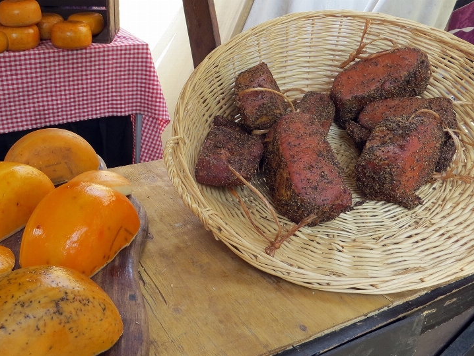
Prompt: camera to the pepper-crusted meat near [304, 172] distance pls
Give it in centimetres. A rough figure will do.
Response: 90 cm

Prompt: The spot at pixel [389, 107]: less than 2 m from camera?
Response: yes

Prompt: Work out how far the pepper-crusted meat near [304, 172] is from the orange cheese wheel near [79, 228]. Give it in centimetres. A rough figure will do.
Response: 41 cm

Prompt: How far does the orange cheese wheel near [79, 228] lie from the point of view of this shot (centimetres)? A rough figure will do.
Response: 75 cm

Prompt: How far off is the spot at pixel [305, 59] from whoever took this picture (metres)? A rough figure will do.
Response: 1.25 m

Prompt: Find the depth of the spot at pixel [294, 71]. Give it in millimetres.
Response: 1269 mm

